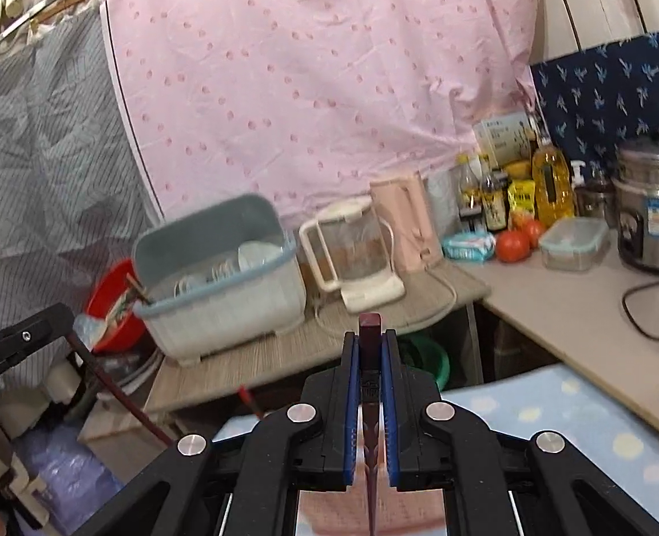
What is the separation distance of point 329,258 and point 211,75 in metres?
0.591

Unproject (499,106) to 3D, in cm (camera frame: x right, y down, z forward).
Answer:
(57.3, -55.9, 102.8)

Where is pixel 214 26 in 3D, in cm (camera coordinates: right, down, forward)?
(-33.8, -65.1, 77.1)

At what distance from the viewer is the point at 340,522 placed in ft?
1.125

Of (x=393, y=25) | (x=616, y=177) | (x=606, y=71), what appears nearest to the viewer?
(x=616, y=177)

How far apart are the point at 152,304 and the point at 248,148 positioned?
1.565 feet

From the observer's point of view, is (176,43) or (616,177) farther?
(176,43)

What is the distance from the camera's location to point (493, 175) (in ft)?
3.257

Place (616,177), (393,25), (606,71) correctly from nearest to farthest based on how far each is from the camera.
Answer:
1. (616,177)
2. (606,71)
3. (393,25)

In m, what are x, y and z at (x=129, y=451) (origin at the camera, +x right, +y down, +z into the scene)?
(-0.558, 0.494, 0.759)

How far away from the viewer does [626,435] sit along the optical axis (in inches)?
12.23

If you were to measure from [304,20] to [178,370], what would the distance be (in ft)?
3.207

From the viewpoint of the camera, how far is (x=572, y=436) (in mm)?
360

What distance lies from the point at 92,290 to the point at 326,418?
1.175 m

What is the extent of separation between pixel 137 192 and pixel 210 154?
24.3 cm

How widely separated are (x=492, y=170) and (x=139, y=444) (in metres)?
1.316

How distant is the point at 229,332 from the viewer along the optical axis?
30.22 inches

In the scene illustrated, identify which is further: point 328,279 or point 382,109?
point 382,109

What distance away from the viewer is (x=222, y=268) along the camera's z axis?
0.888 metres

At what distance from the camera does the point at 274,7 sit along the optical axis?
2.570ft

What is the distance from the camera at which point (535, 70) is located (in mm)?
931

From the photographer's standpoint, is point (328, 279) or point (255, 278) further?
point (328, 279)

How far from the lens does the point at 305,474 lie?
0.065 metres
